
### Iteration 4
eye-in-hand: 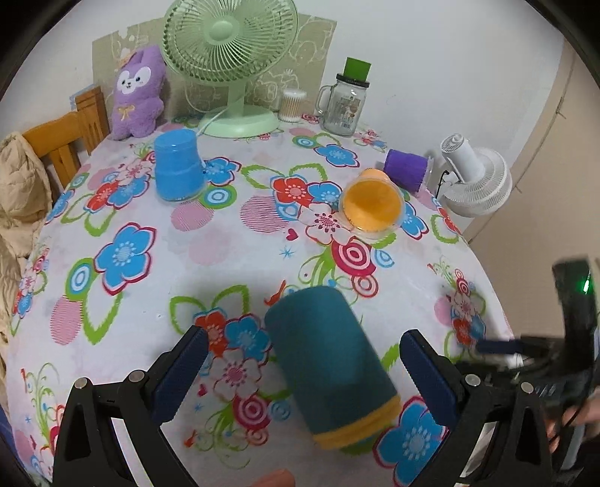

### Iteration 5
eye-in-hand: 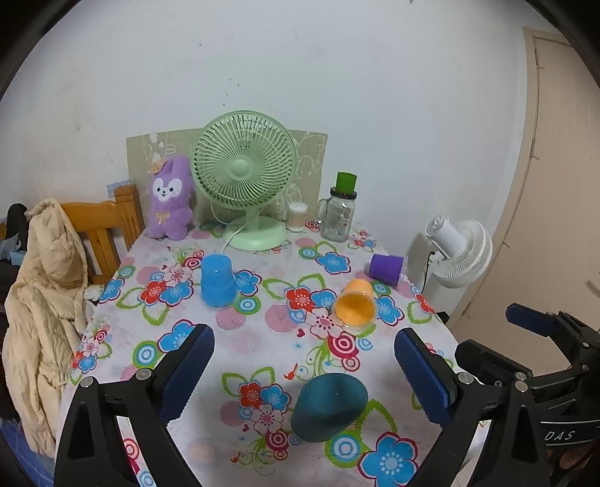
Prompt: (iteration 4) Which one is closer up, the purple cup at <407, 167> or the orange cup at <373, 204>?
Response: The orange cup

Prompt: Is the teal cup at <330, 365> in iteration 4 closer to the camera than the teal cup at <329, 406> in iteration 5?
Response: Yes

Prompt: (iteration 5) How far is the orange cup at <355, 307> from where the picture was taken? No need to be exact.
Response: 39 cm

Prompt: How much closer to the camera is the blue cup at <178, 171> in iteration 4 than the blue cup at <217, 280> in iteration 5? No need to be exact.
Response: 14 cm

